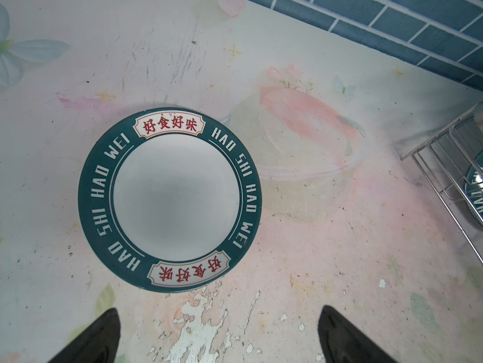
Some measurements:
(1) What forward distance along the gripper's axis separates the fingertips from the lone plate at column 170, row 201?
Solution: around 0.146 meters
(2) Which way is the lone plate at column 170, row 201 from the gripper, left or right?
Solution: left
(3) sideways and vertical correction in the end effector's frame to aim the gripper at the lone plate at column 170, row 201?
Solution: 0.053 meters to the left; 0.020 meters down
